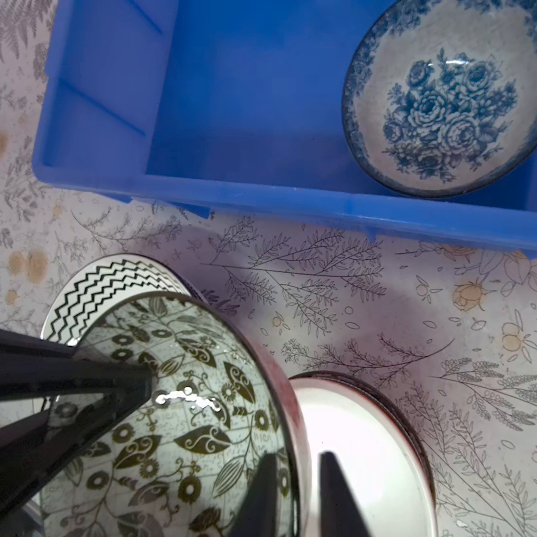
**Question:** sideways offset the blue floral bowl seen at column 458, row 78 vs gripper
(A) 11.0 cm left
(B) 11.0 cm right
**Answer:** B

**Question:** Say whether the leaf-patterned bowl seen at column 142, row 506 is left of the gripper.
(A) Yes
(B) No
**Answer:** A

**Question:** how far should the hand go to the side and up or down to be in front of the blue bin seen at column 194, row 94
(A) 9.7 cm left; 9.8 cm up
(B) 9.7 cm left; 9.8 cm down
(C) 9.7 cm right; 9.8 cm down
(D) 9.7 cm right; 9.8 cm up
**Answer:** A

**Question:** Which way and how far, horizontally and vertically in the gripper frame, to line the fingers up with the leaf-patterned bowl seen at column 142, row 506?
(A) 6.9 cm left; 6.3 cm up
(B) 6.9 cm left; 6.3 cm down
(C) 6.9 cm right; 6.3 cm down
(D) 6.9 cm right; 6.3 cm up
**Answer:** B

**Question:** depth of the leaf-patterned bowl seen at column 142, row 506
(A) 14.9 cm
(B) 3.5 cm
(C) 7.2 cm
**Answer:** A

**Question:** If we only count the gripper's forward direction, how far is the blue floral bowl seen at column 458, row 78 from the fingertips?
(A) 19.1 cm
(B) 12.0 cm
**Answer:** A

